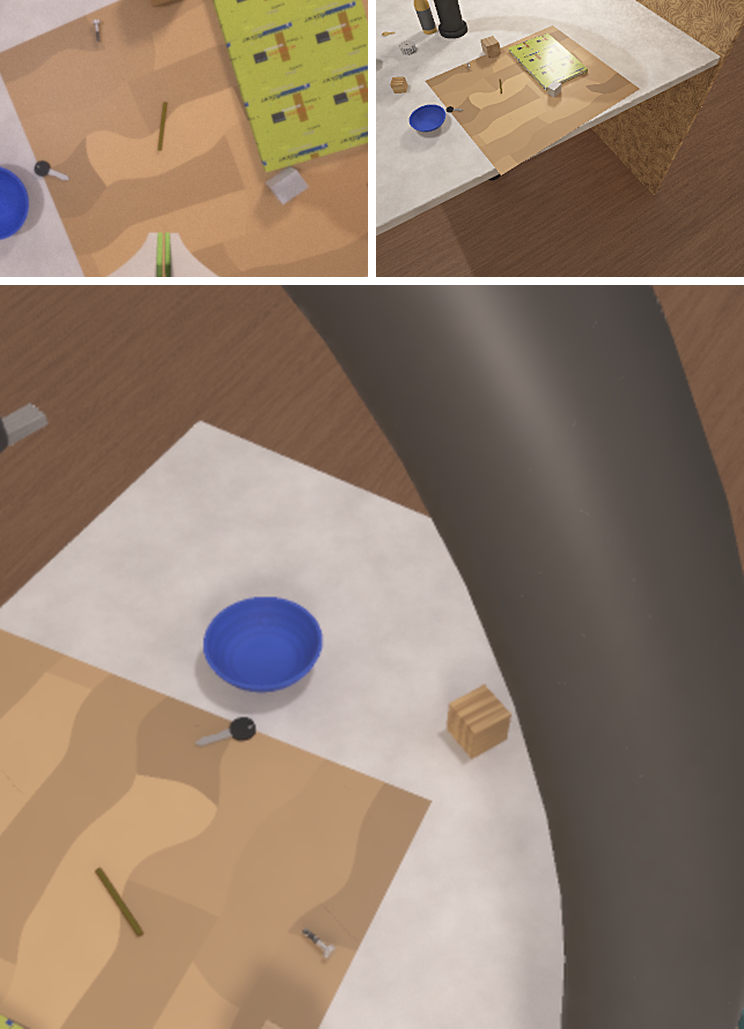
<question>How far does the camera sit from the book at <304, 57>? Use a full sentence.</question>
<answer>From the viewpoint of this photo, the book at <304, 57> is 407 mm away.</answer>
<question>Find the depth of point <66, 197>. Use a full sentence.</question>
<answer>The range from the camera to point <66, 197> is 431 mm.</answer>
<question>Guess how far point <237, 273> is from the lens. Use a full sentence.</question>
<answer>Looking through the camera, point <237, 273> is about 441 mm away.</answer>
<question>How far is the key at <46, 170> from where the picture was taken? Use a full sentence.</question>
<answer>The distance between the lens and the key at <46, 170> is 424 mm.</answer>
<question>If I'm looking through this camera, how far away is point <276, 160>? Use a full sentence.</question>
<answer>Point <276, 160> sits 417 mm from the camera.</answer>
<question>What's the straight distance from the key at <46, 170> over to the bolt at <97, 27>? Use a full sentence.</question>
<answer>The distance from the key at <46, 170> to the bolt at <97, 27> is 175 mm.</answer>
